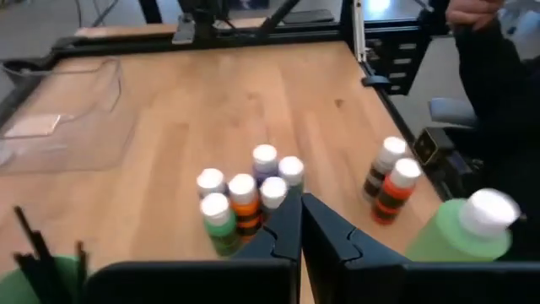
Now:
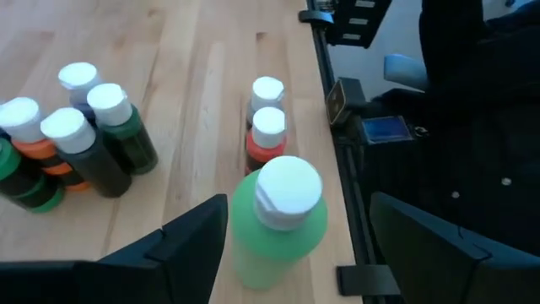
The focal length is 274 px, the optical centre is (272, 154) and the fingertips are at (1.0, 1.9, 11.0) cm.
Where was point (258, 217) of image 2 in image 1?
[464, 226]
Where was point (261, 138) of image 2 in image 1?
[404, 181]
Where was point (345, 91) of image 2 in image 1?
[434, 138]
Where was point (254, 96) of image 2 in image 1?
[385, 152]
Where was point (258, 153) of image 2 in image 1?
[399, 192]
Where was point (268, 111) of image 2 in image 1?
[405, 162]
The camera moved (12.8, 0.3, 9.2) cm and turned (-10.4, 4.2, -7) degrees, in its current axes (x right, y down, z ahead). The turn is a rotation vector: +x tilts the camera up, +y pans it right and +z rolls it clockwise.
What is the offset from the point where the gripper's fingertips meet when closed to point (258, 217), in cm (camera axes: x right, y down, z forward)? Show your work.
In image 1: (464, 226)
Lens distortion: small
Corrected for the turn = (464, 226) rotated by (10.4, -4.2, 7) degrees = (423, 192)
Disparity in x = 423 - 258 = 165 px
Pixels from centre = 423 - 272 = 151 px
Depth = (focal length * move right - pixels from centre * move ahead) / disparity = (274 * 12.8 - 151 * 9.2) / 165 = (3507.2 - 1389.2) / 165 = 2118 / 165 = 12.8 cm
Right of the camera = (x - centre x) * depth / focal length = (258 - 272) * 12.8 / 274 = -0.7 cm
Down from the camera = (y - centre y) * depth / focal length = (217 - 154) * 12.8 / 274 = 2.9 cm
From the fingertips = (right, down, depth) - fingertips = (-0.7, 2.9, 12.8) - (1.0, 1.9, 11.0) = (-1.7, 1.0, 1.8) cm
Between the fingers? maybe
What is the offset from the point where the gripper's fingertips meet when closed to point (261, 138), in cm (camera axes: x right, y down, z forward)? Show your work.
In image 1: (404, 181)
Lens distortion: small
Corrected for the turn = (404, 181) rotated by (10.4, -4.2, 7) degrees = (378, 145)
Disparity in x = 378 - 261 = 117 px
Pixels from centre = 378 - 272 = 106 px
Depth = (focal length * move right - pixels from centre * move ahead) / disparity = (274 * 12.8 - 106 * 9.2) / 117 = (3507.2 - 975.2) / 117 = 2532 / 117 = 21.6 cm
Right of the camera = (x - centre x) * depth / focal length = (261 - 272) * 21.6 / 274 = -0.9 cm
Down from the camera = (y - centre y) * depth / focal length = (138 - 154) * 21.6 / 274 = -1.3 cm
From the fingertips = (right, down, depth) - fingertips = (-0.9, -1.3, 21.6) - (1.0, 1.9, 11.0) = (-1.9, -3.2, 10.6) cm
Between the fingers? no
